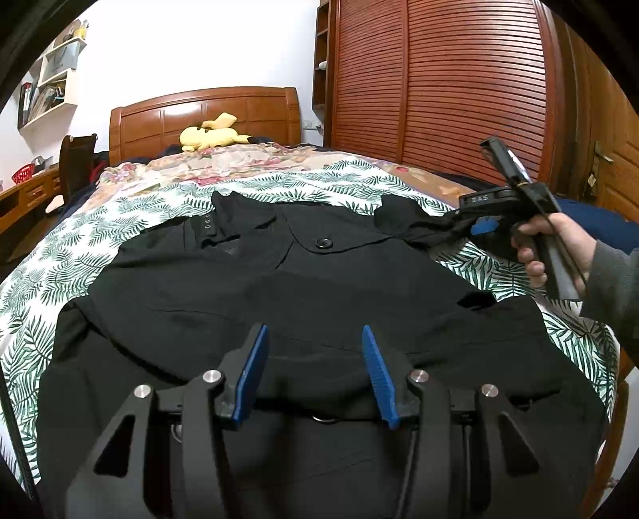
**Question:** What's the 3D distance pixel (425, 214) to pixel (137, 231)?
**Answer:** 0.555 meters

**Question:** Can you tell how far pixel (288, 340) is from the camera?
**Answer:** 0.191 meters

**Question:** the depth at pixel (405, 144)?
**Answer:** 0.978 meters

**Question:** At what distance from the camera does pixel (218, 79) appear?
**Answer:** 1.327 meters

